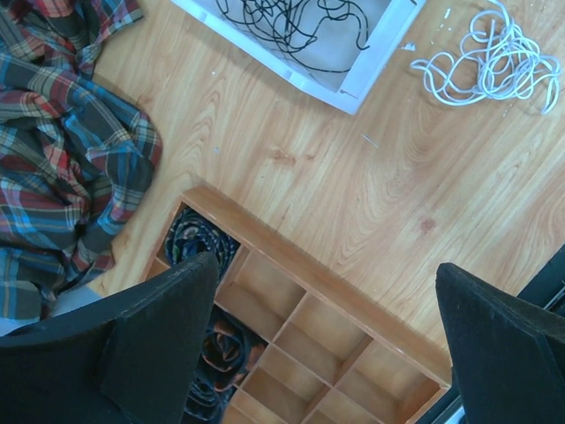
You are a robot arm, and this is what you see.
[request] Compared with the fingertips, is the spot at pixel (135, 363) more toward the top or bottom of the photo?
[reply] The spot at pixel (135, 363) is nearer the bottom of the photo than the fingertips.
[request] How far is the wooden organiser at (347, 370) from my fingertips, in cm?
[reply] About 31.0 centimetres from the wooden organiser.
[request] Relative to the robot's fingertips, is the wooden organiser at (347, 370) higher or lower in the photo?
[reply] In the photo, the wooden organiser at (347, 370) appears lower than the robot's fingertips.
